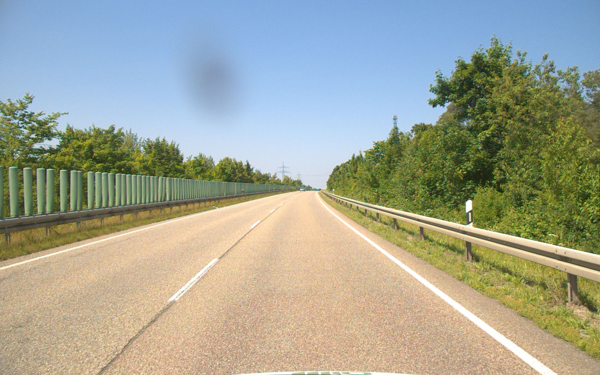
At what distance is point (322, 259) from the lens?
10475 millimetres

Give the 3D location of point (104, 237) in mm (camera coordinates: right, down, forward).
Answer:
(-5958, 1485, 14968)

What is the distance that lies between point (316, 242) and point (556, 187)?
8238mm

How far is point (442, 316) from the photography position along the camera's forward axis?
5978 millimetres

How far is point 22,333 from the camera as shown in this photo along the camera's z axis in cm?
521

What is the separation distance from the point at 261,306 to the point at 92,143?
124 feet

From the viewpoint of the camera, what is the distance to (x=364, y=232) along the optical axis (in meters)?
17.1

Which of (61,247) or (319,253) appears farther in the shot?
(61,247)

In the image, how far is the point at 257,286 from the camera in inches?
307

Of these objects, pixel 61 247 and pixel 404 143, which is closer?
pixel 61 247

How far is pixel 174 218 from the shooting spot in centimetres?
2344

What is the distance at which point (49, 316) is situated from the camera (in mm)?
5935

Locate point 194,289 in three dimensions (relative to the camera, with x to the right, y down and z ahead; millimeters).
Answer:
(-1627, 1474, 7431)

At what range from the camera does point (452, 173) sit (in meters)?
23.4

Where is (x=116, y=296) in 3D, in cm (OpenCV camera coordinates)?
(-259, 147, 692)

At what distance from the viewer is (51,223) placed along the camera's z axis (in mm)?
13740

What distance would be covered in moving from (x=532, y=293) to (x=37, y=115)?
3363cm

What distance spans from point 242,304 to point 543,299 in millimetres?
4096

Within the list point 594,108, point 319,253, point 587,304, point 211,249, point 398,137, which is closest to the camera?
point 587,304

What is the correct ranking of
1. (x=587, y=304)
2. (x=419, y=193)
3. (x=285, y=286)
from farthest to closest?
1. (x=419, y=193)
2. (x=285, y=286)
3. (x=587, y=304)

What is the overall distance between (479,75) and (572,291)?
64.2 feet

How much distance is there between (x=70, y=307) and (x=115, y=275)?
2.17 m

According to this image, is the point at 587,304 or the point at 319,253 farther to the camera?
the point at 319,253
